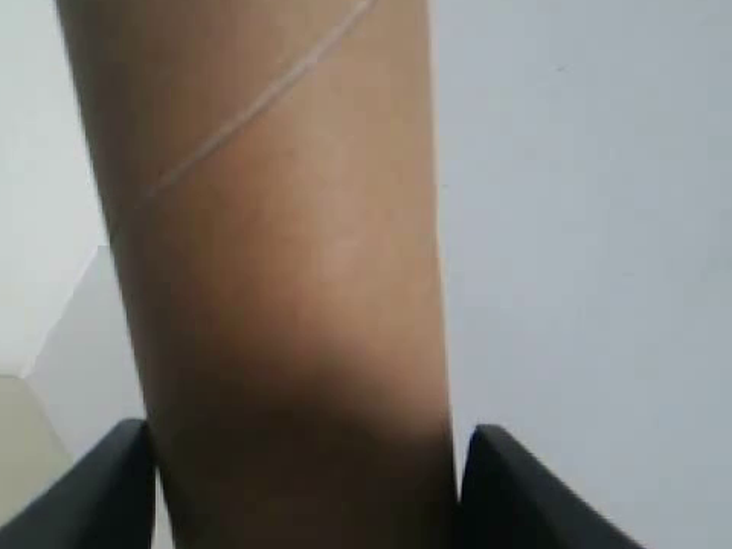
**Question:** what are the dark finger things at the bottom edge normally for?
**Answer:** They're normally used to grip and hold objects.

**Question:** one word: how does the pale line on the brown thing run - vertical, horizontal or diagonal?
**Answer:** Diagonal

**Question:** Which is closer to the camera if you compare the brown cardboard tube at (272, 246) and the surface at (0, 183)?
**Answer:** brown cardboard tube at (272, 246)

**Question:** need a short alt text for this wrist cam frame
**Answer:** Close-up of a brown tube-like object between dark gripper fingers, with a pale background.

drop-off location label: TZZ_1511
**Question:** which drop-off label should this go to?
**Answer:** It should go to the location labelled TZZ_1511.

